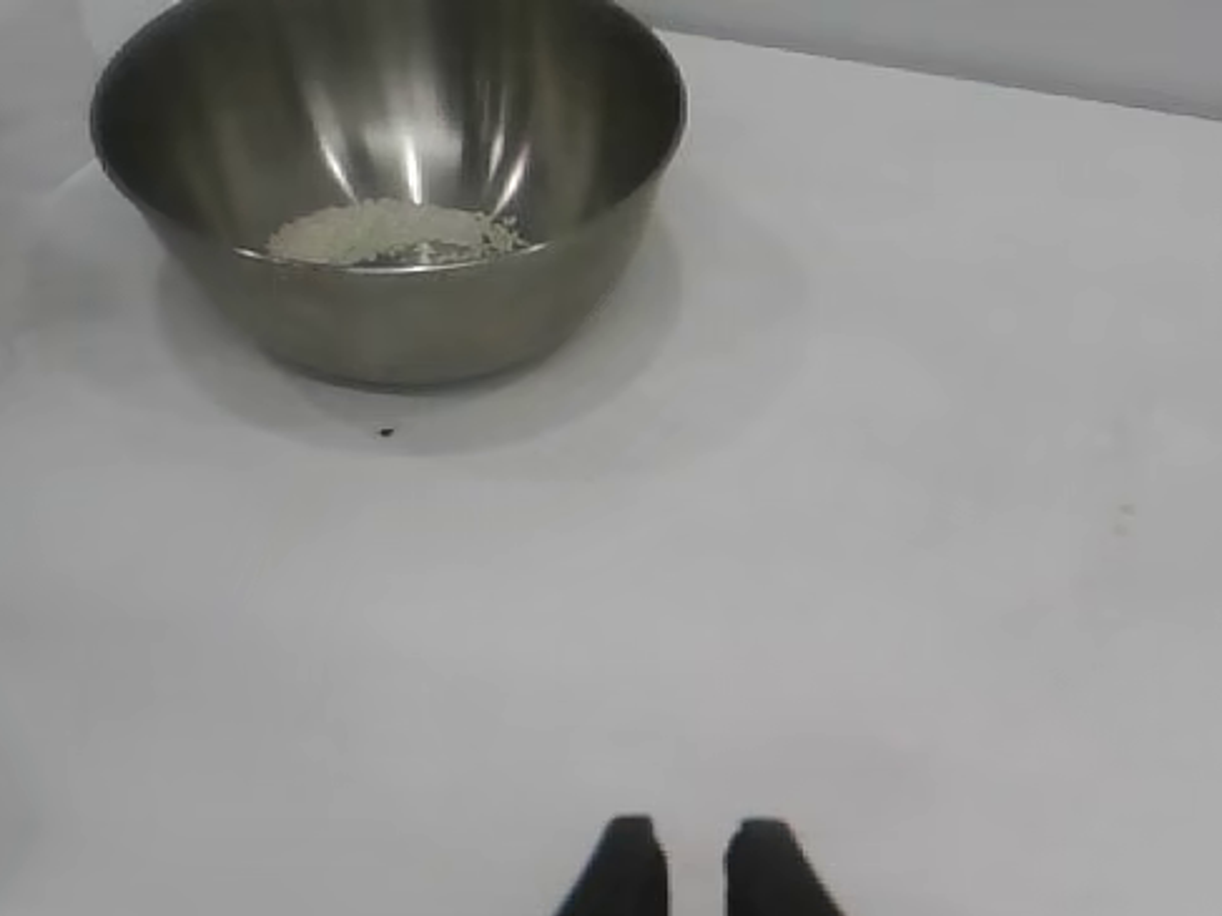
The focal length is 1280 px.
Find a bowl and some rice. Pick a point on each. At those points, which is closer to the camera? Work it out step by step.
Bowl: pixel (397, 312), depth ≈ 42.7 cm
Rice: pixel (397, 232), depth ≈ 55.1 cm
Compare the depths: 42.7 < 55.1
Answer: bowl
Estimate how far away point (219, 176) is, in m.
0.515
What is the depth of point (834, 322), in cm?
53.3
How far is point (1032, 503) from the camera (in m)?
0.468
